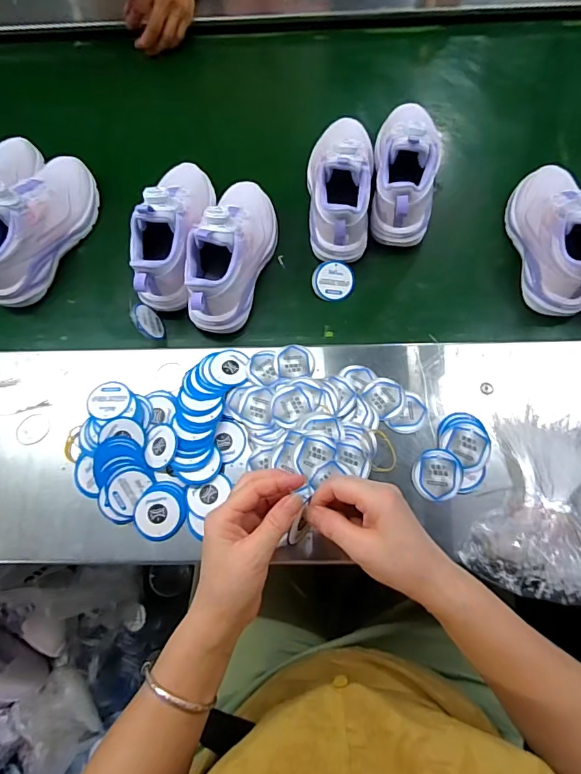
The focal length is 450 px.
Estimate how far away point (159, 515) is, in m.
0.465
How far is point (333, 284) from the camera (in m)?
0.574
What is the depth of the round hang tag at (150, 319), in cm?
55.1
